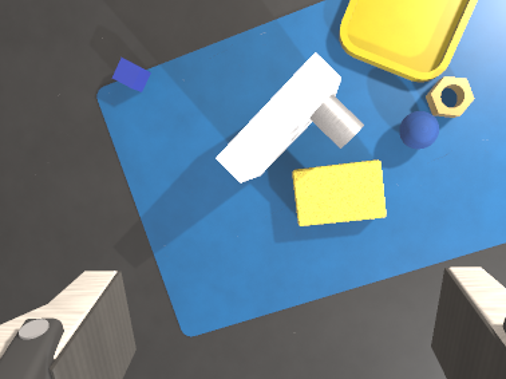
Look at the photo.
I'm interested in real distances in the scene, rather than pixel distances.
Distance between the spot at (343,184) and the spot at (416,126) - 9 cm
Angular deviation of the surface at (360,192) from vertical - 90 deg
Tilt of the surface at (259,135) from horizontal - 0 deg
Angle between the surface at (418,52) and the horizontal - 0 deg
